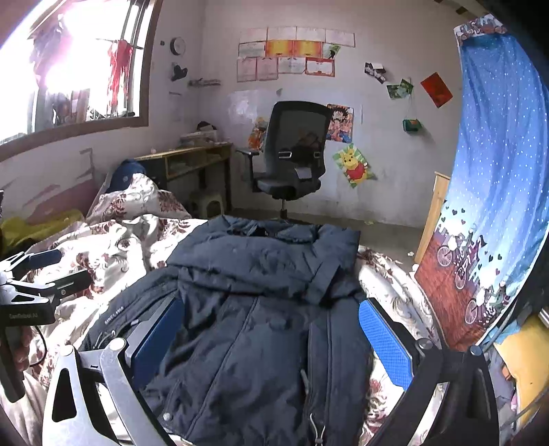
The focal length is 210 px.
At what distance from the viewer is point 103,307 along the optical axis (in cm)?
34.7

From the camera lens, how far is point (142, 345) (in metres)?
0.07

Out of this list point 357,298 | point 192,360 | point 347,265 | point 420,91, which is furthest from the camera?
point 420,91

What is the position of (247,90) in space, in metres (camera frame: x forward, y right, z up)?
(1.636, -0.217, 1.412)

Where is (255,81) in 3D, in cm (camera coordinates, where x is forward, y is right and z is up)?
(158.6, -14.7, 148.0)

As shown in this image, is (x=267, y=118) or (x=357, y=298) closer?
(x=357, y=298)

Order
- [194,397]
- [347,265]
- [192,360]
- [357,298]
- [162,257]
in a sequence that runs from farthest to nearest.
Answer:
[162,257] > [347,265] > [357,298] > [192,360] > [194,397]

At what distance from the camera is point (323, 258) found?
0.48 meters

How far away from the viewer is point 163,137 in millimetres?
1389

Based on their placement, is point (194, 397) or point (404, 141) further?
point (404, 141)

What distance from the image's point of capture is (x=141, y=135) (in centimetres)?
114.3

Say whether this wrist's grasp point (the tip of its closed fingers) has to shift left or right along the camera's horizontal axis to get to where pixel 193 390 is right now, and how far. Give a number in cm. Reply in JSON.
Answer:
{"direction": "left", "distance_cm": 11.4}

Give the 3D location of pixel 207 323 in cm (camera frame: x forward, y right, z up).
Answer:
(36.2, -11.9, -16.0)

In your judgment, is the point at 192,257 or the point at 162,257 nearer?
the point at 192,257

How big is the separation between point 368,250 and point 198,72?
7.242 feet

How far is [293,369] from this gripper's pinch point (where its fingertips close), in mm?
225

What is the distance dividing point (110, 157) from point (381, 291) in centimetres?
143.3

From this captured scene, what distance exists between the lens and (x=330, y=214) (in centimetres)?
207.0

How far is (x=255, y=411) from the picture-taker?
0.22 meters

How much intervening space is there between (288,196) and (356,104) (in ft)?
4.00

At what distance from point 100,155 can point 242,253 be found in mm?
1109

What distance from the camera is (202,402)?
8.55 inches

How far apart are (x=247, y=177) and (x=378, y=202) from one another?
1.38 meters

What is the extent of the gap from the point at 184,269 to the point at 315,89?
1895mm

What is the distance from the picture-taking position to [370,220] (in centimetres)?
200.9

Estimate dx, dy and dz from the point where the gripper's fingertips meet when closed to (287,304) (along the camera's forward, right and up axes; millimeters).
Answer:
(282, 32, -98)

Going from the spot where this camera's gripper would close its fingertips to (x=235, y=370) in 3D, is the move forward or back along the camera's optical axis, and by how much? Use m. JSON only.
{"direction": "forward", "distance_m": 0.139}
